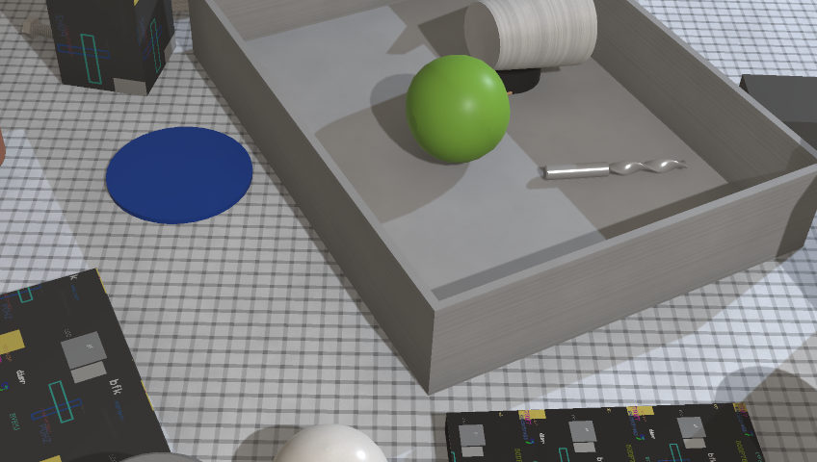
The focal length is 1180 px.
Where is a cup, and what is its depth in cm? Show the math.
Position in the image: (531, 33)
Endpoints: (464, 35), (596, 35)
Span in pixels = 596 - 464 = 132 px
True span: about 10.1 cm
Depth = focal length * true span / span in pixels = 1180 * 10.1 / 132 = 90.3 cm
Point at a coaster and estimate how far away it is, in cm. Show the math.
Position in the image: (179, 175)
Endpoints: (106, 175), (251, 175)
Span in pixels = 251 - 106 = 145 px
True span: about 10.4 cm
Depth = focal length * true span / span in pixels = 1180 * 10.4 / 145 = 84.6 cm
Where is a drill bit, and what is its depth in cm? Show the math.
Position in the image: (608, 168)
Endpoints: (543, 172), (686, 163)
Span in pixels = sqrt((686 - 543)^2 + (172 - 163)^2) = 143 px
True span: about 10.8 cm
Depth = focal length * true span / span in pixels = 1180 * 10.8 / 143 = 89.1 cm
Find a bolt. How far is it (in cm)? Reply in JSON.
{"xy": [36, 28], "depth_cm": 96.8}
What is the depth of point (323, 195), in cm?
77.9
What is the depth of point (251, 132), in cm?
88.4
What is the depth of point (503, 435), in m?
0.675
